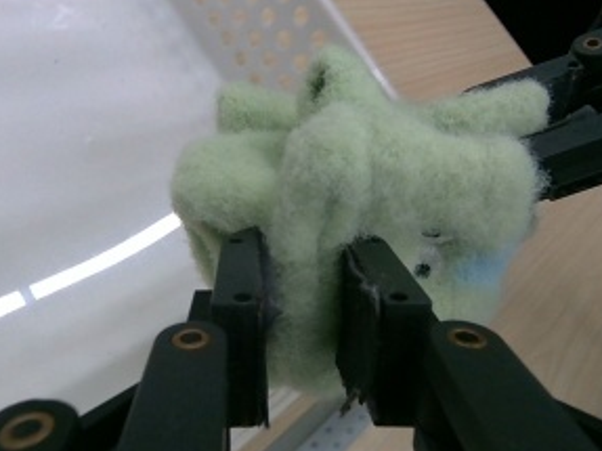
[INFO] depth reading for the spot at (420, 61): 43 cm.
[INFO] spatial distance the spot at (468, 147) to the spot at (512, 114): 5 cm.
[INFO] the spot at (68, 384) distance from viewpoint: 16 cm.
